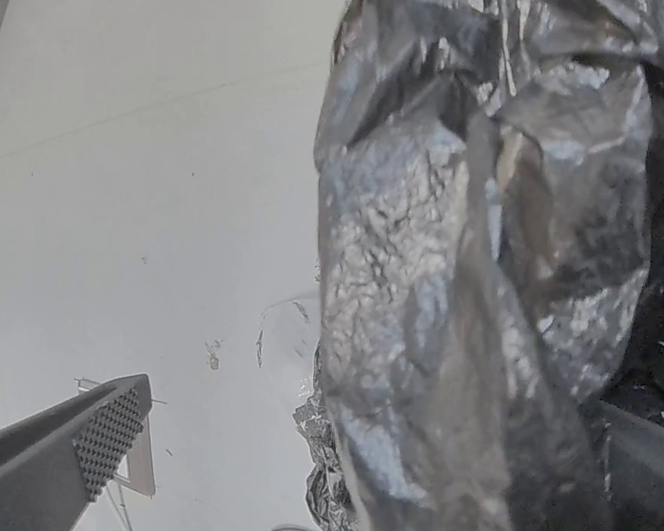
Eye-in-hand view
[request] Estimate how far from the lens point (191, 276) is.
Options: 51.5 cm | 18.3 cm | 36.5 cm | 25.8 cm
[reply] 36.5 cm
[request] Is point (300, 499) or is point (98, 286) the farther one from the camera?
Options: point (300, 499) | point (98, 286)
[reply] point (98, 286)
[request] Point (80, 134) is how far from point (75, 128)?
[reply] 1.6 cm.
[request] In this picture, how far from the camera is point (11, 83)?
Options: 51.3 cm | 13.1 cm | 20.7 cm | 32.6 cm
[reply] 51.3 cm
[request] Is point (226, 160) or is point (75, 128) the farther one from the camera?
Options: point (75, 128) | point (226, 160)
[reply] point (75, 128)
